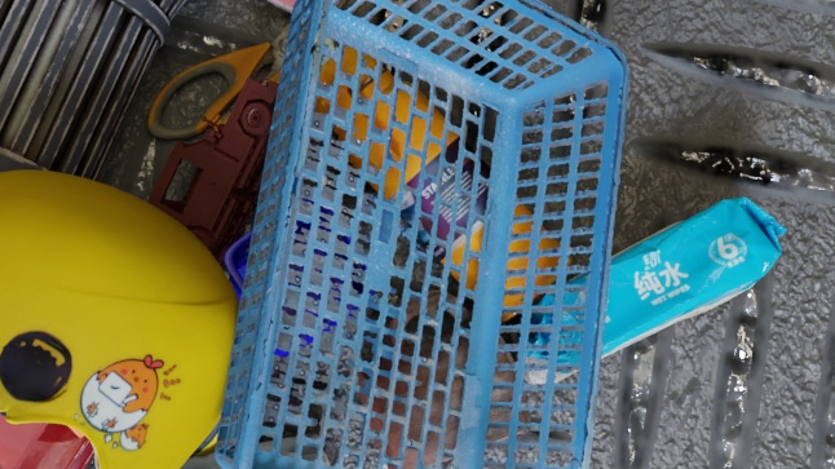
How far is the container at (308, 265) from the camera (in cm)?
86.5
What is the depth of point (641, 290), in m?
0.843
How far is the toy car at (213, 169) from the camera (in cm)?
87.8
